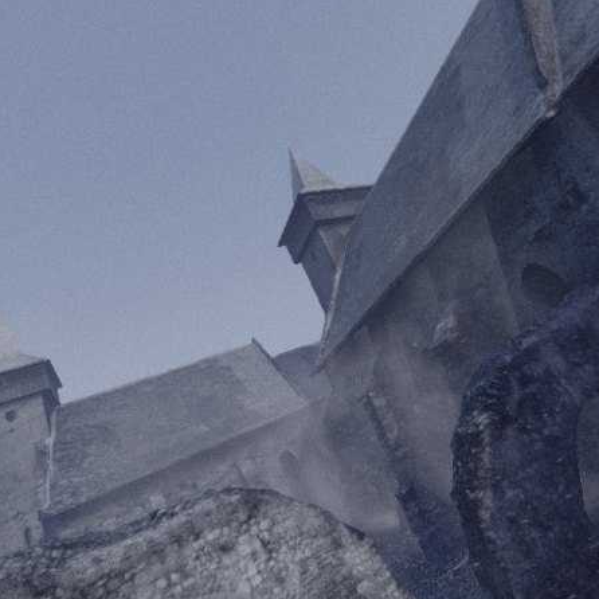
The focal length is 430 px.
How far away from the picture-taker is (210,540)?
5265mm

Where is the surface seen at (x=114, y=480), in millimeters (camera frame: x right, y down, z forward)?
(-8587, 8524, 21591)

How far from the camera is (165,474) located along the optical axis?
22336mm

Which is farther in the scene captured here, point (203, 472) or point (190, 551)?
point (203, 472)

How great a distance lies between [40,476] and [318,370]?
14969 millimetres

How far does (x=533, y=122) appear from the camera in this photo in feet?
23.1

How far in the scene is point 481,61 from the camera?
10.6m

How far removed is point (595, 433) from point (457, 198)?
18.3ft

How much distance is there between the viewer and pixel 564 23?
7.87 metres

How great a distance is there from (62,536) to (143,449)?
4667 millimetres

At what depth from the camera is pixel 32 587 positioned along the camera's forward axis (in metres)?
4.86

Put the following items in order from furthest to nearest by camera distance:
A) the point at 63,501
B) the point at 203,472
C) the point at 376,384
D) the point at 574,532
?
1. the point at 203,472
2. the point at 63,501
3. the point at 376,384
4. the point at 574,532

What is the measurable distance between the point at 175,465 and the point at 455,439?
64.9 ft

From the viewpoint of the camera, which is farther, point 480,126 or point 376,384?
point 376,384

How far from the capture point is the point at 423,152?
43.0 ft

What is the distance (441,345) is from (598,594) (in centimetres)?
541

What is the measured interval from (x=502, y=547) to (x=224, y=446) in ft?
67.4

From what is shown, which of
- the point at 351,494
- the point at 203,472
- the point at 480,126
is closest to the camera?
the point at 480,126

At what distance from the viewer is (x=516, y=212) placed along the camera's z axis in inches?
322

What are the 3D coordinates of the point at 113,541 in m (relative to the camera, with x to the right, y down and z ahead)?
(-2.13, 2.81, 5.33)

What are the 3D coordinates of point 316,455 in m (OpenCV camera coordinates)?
(1.09, 8.80, 24.50)

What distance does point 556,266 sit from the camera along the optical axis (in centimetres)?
770

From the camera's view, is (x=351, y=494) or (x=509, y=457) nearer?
(x=509, y=457)
